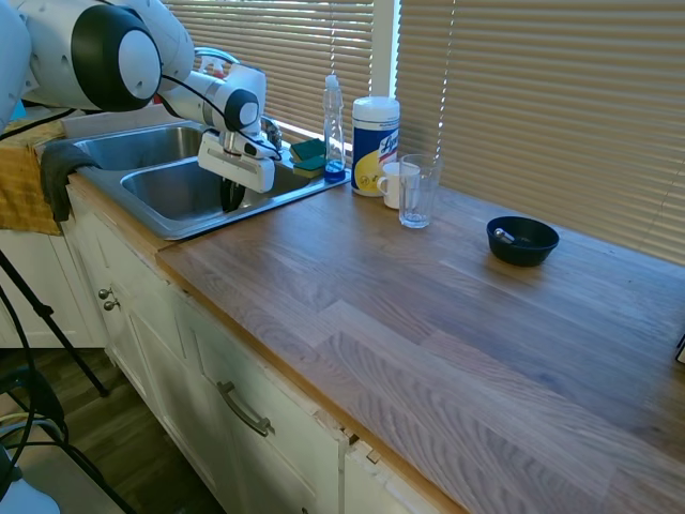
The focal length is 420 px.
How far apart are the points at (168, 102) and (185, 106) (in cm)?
3.3
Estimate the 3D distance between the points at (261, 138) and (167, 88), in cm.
33.4
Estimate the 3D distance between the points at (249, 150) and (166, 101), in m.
0.184
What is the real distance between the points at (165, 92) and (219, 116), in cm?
10.4
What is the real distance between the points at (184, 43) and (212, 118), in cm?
23.1
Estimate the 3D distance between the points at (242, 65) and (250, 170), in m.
0.215
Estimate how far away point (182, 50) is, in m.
0.582
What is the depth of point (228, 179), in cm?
99.2
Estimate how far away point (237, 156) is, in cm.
94.3
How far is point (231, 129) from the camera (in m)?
0.827
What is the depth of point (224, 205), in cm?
102.3
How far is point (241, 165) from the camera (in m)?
0.956
